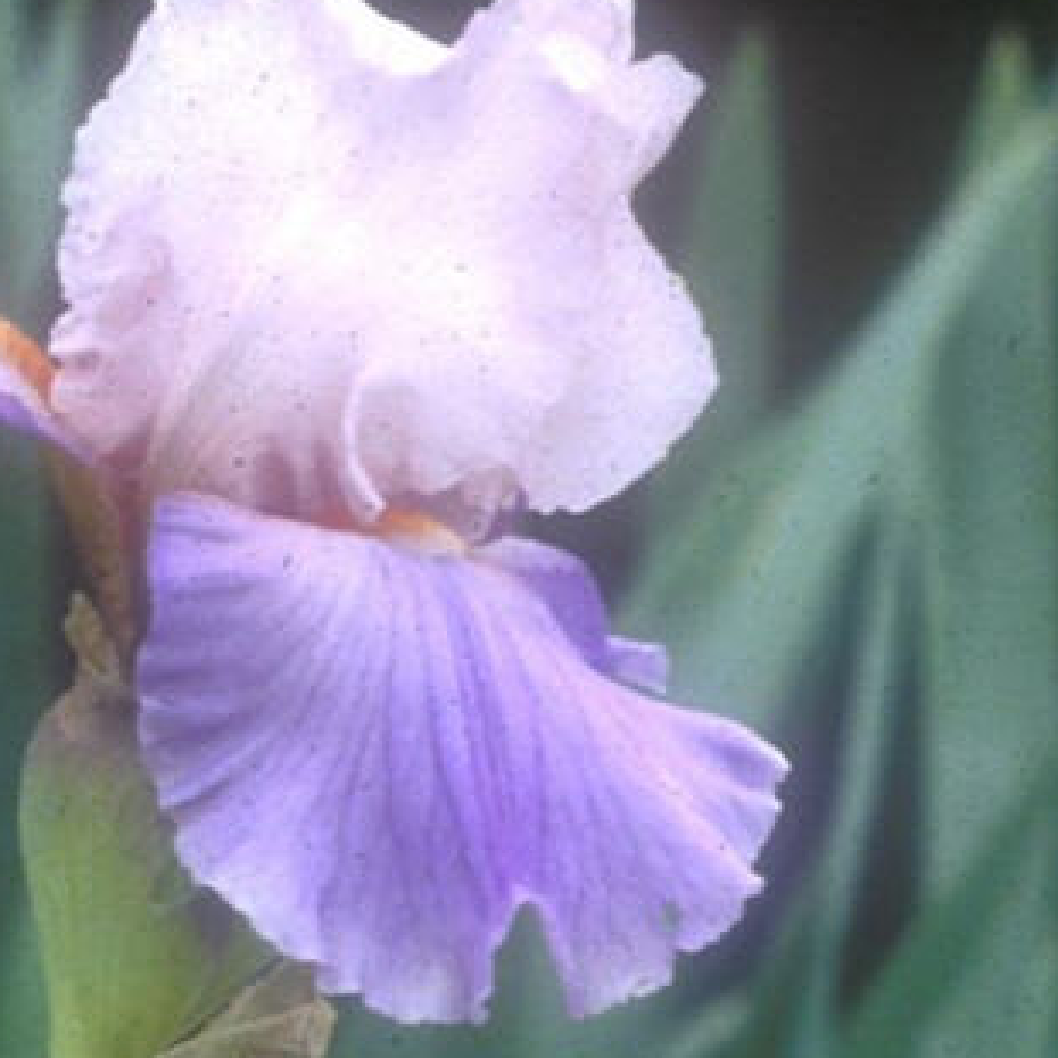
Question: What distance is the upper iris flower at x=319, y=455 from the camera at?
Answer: 49.2 cm.

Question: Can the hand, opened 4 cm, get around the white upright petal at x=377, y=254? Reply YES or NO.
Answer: NO.

